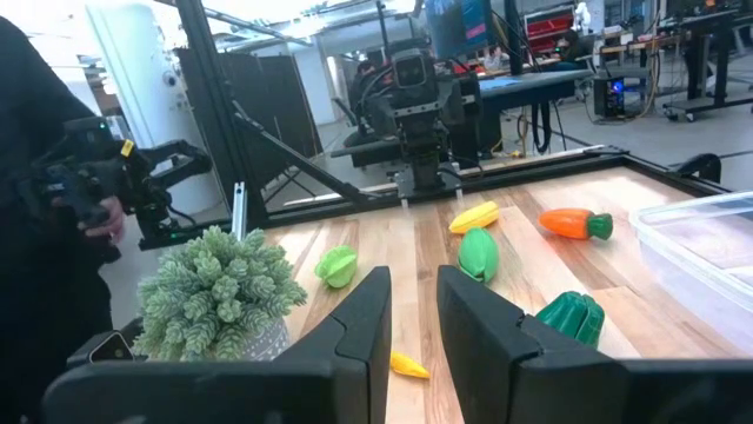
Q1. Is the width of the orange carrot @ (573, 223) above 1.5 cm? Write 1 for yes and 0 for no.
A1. 1

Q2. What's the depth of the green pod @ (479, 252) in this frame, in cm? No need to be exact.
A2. It's roughly 45 cm from the lens.

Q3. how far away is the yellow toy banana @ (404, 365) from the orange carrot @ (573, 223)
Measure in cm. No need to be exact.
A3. 30 cm

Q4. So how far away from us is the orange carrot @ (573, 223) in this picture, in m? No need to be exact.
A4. It's about 0.48 m away.

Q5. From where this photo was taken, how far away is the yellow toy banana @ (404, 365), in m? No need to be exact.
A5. 0.34 m or so.

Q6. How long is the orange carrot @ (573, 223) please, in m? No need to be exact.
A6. around 0.09 m

